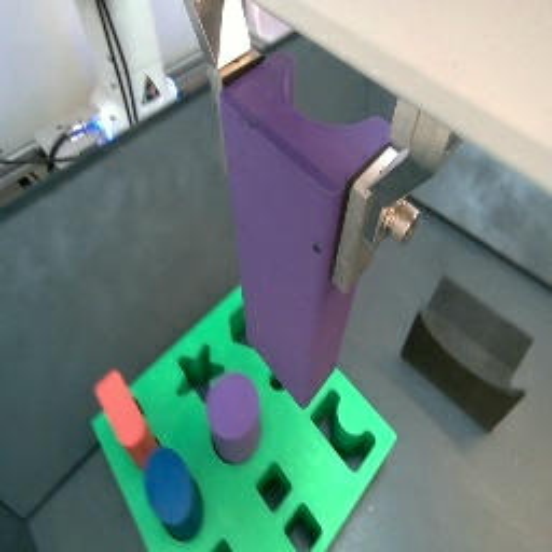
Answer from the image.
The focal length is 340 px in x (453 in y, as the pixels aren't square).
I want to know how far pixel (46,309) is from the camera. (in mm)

366

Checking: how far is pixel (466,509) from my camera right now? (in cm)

35.7

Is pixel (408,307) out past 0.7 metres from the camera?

No

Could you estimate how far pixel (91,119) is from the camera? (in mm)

623

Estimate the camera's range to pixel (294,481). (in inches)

12.9

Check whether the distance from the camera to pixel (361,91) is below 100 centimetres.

Yes

